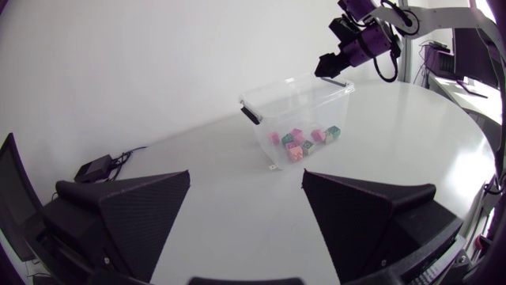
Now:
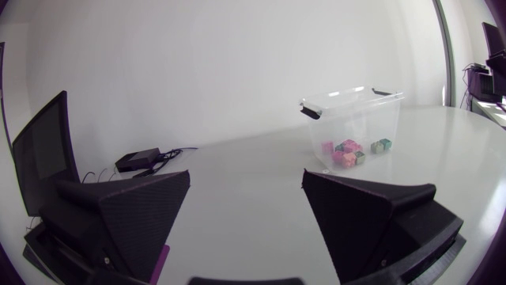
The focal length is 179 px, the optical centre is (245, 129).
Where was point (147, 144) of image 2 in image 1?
[97, 151]
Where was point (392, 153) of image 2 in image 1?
[341, 140]
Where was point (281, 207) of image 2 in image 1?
[235, 210]
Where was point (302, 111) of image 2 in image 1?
[242, 110]
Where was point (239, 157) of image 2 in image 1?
[187, 154]
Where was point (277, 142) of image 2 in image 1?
[223, 133]
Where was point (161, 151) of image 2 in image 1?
[113, 157]
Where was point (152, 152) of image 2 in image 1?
[105, 160]
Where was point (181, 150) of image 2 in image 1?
[131, 152]
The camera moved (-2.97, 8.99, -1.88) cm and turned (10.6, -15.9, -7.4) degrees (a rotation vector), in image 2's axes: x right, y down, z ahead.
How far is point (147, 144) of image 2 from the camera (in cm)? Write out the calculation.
In image 1: (97, 151)
Lens distortion: too large to triangulate
Depth by eye ~ 86.5 cm
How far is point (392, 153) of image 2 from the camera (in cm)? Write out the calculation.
In image 1: (341, 140)
Lens distortion: too large to triangulate
Depth by eye ~ 39.4 cm
